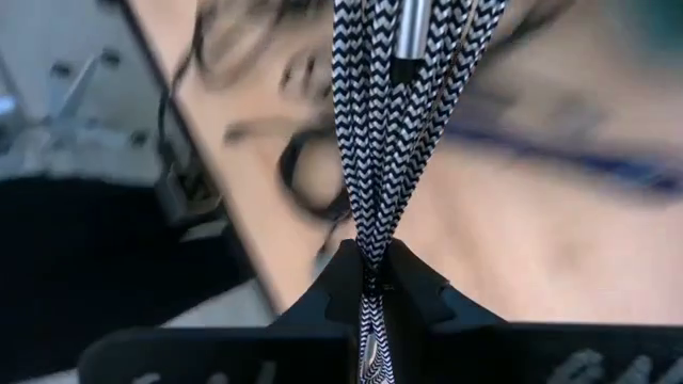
From the camera, how far is the point at (x=306, y=222) (millimetres)?
Answer: 314 mm
How far away does the point at (x=272, y=66) sit from the point where this was shot (millimetres)?
Answer: 303 mm
The point at (x=586, y=313) is how far from the point at (x=306, y=222) (millimetres)?
Answer: 219 mm
